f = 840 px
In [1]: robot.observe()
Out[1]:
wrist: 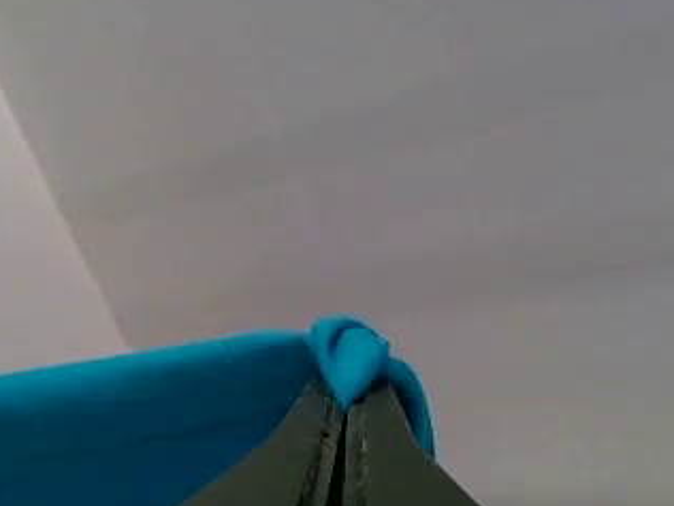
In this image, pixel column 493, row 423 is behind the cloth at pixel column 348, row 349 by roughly 874 mm.
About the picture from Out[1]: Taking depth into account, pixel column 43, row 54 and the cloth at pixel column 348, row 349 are 1047 mm apart.
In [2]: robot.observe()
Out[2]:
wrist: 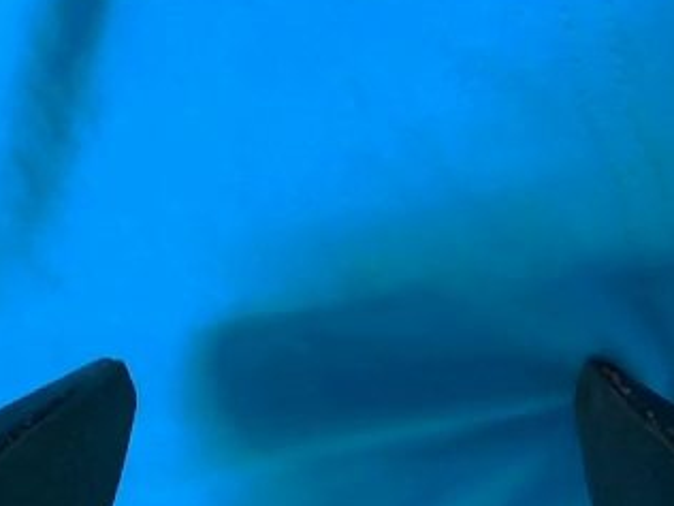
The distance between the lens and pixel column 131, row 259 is 174 mm.
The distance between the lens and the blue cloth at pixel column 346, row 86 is 146 mm.
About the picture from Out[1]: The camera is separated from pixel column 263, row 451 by 98 mm.
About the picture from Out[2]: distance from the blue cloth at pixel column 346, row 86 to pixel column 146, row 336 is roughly 71 mm
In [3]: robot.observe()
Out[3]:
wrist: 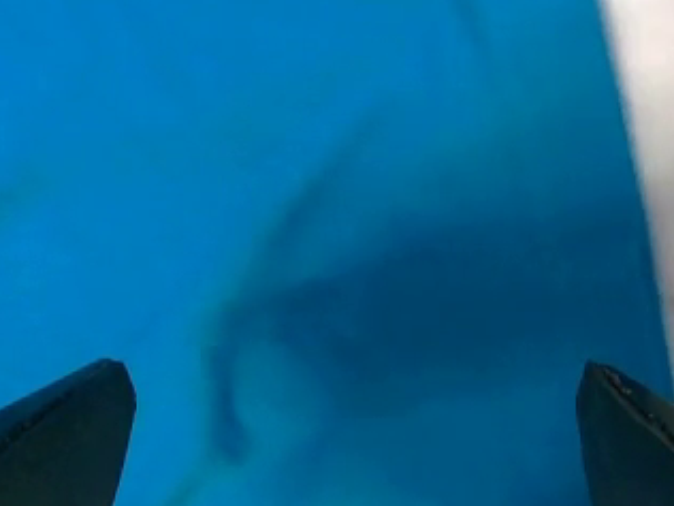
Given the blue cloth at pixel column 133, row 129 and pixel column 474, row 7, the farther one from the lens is the blue cloth at pixel column 133, row 129.
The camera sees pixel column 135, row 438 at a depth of 216 mm.
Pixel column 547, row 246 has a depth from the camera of 159 mm.
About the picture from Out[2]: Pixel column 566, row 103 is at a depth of 133 mm.
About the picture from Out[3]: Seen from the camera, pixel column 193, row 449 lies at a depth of 211 mm.
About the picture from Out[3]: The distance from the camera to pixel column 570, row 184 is 153 mm.
